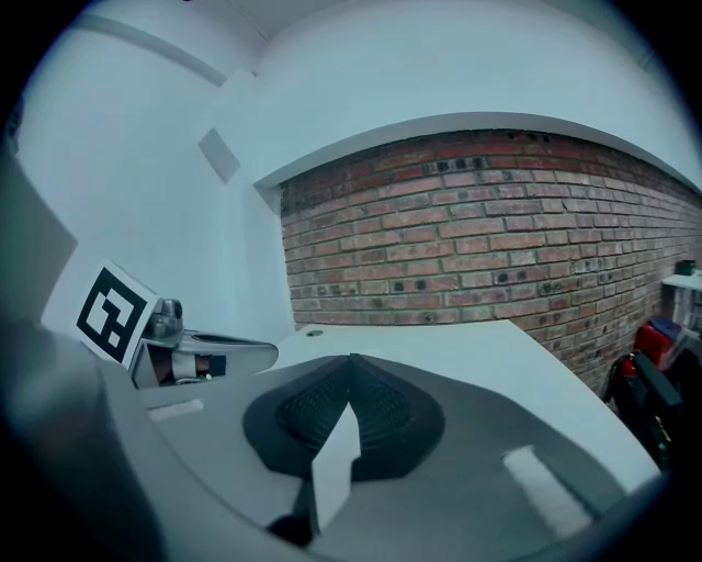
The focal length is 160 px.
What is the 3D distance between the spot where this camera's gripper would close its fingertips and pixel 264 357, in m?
0.100

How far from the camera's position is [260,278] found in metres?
0.649

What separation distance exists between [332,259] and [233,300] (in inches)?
18.20

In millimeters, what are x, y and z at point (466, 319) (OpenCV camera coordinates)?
(404, 143, 502)

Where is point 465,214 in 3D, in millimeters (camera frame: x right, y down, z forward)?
(387, -218, 474)

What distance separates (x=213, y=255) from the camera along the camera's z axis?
58.8 cm

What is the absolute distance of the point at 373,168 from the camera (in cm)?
57.0

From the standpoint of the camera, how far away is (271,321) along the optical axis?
67.5cm

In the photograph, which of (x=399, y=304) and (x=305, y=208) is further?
(x=305, y=208)

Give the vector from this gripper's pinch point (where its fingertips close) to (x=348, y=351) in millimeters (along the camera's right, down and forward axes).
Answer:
(-1, 162, 361)

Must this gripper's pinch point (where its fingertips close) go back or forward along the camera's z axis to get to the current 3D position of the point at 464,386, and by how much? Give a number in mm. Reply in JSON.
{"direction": "back", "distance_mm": 48}

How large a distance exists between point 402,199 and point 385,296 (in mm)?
362

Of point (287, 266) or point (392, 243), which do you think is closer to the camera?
point (392, 243)

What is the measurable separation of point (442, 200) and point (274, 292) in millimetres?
766

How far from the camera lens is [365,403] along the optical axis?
0.276ft

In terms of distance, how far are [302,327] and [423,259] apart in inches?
24.27

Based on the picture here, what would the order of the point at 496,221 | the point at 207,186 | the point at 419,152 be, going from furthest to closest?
the point at 207,186 → the point at 419,152 → the point at 496,221

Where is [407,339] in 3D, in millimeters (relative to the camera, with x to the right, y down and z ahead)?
(176, 189, 486)

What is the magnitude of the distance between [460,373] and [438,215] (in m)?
0.479

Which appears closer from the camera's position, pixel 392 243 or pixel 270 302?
pixel 392 243

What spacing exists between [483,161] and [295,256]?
2.794 feet

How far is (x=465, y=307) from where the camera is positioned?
0.502 m

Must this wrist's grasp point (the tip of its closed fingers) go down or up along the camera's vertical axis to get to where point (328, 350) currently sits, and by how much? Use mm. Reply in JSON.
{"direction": "down", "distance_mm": 167}

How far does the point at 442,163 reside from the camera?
1.562 feet

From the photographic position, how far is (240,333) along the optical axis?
61.4 cm

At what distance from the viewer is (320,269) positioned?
0.696 m

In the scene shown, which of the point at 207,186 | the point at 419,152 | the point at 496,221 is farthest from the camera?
the point at 207,186
